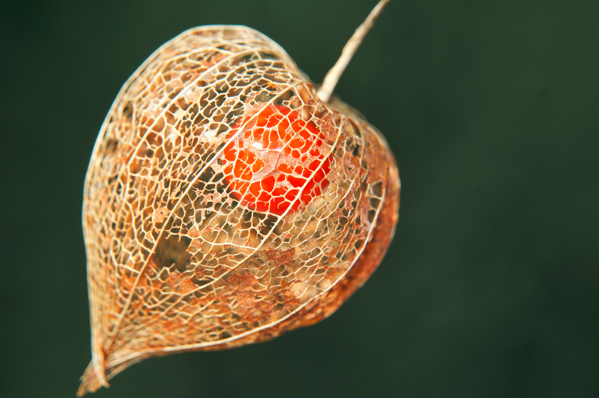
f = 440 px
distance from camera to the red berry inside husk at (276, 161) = 5.2 centimetres
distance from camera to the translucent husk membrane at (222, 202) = 5.3 centimetres
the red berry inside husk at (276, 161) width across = 1.3 centimetres
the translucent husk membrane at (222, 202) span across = 3.9 centimetres
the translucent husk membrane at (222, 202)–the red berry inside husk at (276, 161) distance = 0.8 centimetres
